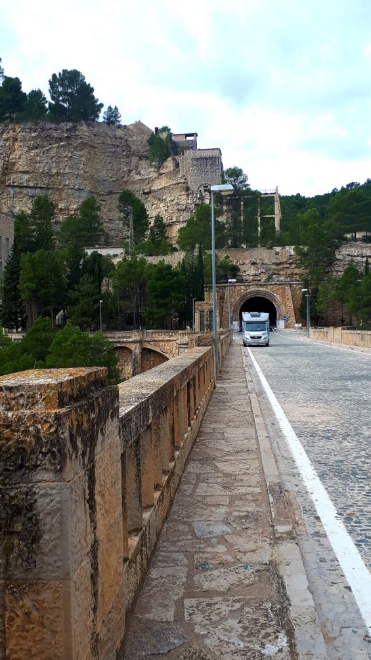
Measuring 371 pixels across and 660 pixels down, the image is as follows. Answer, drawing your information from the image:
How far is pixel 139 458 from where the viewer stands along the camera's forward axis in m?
3.65

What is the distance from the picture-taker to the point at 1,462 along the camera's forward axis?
6.59 ft

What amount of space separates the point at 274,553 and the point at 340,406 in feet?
24.3

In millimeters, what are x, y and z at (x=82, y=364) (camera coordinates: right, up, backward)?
(-9465, -3169, -52430)

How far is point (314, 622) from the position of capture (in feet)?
10.5

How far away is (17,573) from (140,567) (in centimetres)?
164

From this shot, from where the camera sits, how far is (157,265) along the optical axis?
75.1 m

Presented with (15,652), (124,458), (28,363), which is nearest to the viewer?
(15,652)

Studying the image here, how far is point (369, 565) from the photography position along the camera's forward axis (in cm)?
404

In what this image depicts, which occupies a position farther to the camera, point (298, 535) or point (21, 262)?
point (21, 262)

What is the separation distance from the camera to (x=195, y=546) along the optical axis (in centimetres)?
420

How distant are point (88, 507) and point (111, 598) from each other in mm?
579

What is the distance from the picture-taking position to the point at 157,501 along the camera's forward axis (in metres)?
4.28

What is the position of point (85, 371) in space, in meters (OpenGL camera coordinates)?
(-0.42, -0.18, -2.42)

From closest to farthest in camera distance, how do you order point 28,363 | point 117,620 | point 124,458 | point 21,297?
1. point 117,620
2. point 124,458
3. point 28,363
4. point 21,297

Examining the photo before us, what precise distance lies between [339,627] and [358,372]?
15.6m

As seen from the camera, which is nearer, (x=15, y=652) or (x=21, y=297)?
(x=15, y=652)

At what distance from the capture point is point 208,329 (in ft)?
202

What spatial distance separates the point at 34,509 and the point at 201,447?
555 centimetres

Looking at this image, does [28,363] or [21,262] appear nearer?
[28,363]

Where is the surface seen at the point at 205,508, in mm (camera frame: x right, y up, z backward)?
(179, -1575, -5024)

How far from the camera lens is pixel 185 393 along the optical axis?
694 cm

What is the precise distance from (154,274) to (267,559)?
71305mm
